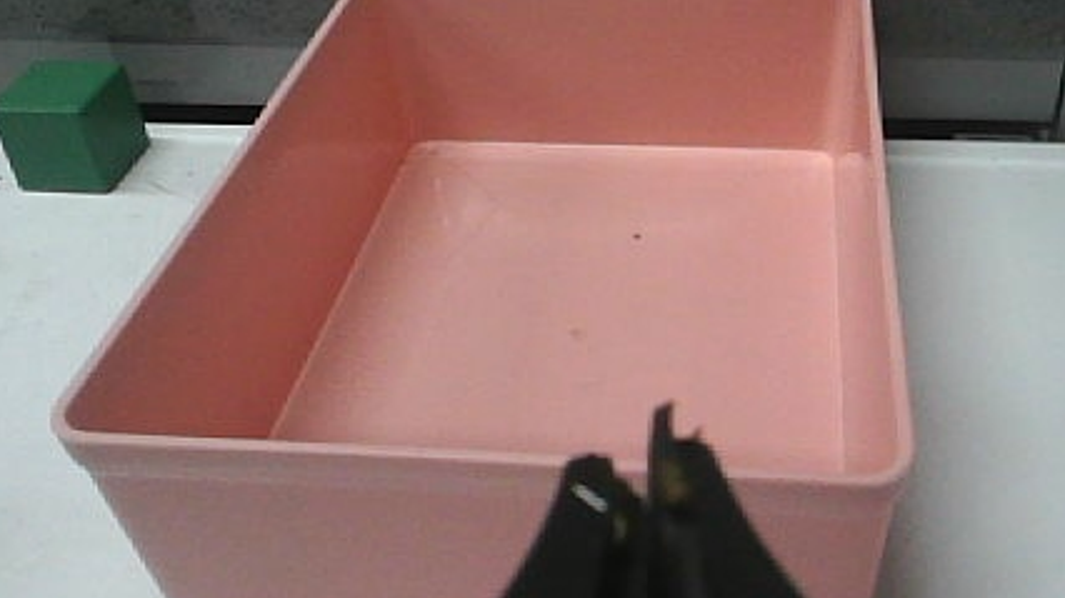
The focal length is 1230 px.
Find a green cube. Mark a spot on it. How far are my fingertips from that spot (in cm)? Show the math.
Where the fingertips would meet: at (651, 546), depth ≈ 11.7 cm
Green cube: at (68, 123), depth ≈ 60.9 cm
Forward = object depth − fingertip depth = 60.9 − 11.7 = 49.2 cm
Right of the fingertips ≈ -27.4 cm
Down from the fingertips ≈ -7.4 cm
Total distance = √(forward² + right² + down²) = √(49.2² + (-27.4)² + (-7.4)²) = 56.8 cm
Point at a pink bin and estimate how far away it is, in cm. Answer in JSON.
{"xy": [541, 201], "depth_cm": 60.2}
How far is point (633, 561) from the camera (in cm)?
9.2
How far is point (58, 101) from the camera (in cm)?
61.4
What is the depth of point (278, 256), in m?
0.490
